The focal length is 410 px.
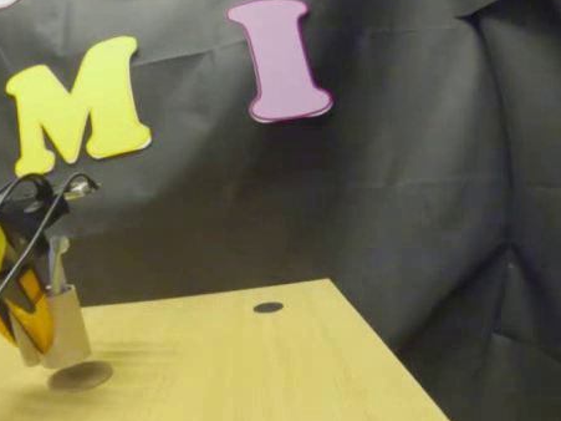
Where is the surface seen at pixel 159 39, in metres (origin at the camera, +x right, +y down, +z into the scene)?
(-0.247, -0.441, 0.781)

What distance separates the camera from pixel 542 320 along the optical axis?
66.2 cm

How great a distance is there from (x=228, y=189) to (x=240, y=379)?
459mm

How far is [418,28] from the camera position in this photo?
750 millimetres

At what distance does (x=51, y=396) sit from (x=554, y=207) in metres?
0.888

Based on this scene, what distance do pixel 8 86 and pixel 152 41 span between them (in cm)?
41.0

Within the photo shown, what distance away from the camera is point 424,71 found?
75.4 cm

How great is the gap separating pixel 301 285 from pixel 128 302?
15.10 inches

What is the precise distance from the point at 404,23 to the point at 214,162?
1.795ft

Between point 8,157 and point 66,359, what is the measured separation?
68.3 cm

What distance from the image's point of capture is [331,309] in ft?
2.073

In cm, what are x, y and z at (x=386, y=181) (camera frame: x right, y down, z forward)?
(21.3, -7.1, 78.4)

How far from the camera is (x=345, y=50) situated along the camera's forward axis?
0.759 m

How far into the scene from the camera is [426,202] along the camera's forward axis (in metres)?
0.775

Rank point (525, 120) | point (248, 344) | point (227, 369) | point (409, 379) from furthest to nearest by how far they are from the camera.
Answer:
point (525, 120) → point (248, 344) → point (227, 369) → point (409, 379)

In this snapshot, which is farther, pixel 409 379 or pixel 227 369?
pixel 227 369

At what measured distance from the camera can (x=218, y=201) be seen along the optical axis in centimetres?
79.4

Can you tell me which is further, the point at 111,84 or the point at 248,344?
the point at 111,84

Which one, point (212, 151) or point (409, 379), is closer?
point (409, 379)

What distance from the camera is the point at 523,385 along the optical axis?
0.691m

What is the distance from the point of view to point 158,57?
30.70 inches

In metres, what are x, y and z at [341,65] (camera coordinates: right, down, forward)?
(0.131, -0.338, 0.761)

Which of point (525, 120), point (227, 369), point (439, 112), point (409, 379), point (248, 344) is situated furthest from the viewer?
point (439, 112)
